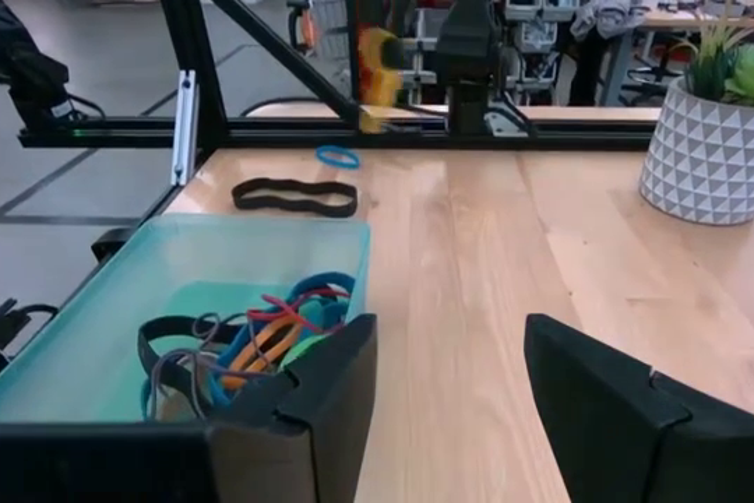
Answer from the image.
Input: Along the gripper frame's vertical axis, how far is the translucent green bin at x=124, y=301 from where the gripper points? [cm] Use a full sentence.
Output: In the gripper's frame, the vertical correction needed to align with the translucent green bin at x=124, y=301 is 10.3 cm down.
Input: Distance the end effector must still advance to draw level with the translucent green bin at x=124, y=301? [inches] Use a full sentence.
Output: In the gripper's forward direction, the gap from the tips to the translucent green bin at x=124, y=301 measures 8.7 in.
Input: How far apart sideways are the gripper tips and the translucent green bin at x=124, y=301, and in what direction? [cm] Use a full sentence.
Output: Laterally, the translucent green bin at x=124, y=301 lies away from the gripper tips by 23.2 cm left.
